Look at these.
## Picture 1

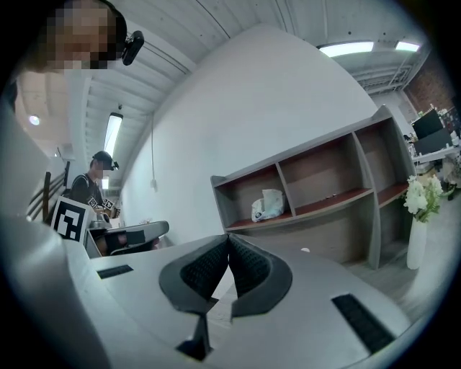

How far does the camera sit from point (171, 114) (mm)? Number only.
1057

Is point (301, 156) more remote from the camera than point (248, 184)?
nope

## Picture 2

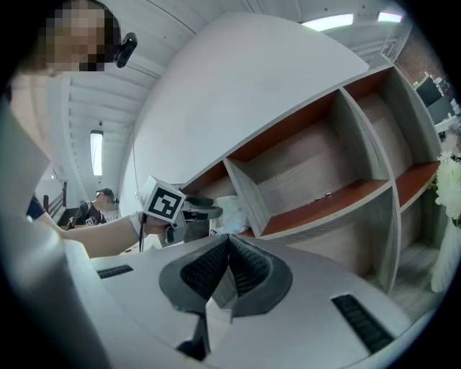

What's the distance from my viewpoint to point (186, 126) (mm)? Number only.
546

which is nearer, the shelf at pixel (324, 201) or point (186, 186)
shelf at pixel (324, 201)

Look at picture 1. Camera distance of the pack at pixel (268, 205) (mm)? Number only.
419

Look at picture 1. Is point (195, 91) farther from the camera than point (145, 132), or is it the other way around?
point (145, 132)

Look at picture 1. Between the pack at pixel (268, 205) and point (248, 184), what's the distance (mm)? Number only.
187

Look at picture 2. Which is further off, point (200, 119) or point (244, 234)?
point (200, 119)

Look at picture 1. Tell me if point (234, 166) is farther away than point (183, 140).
nope

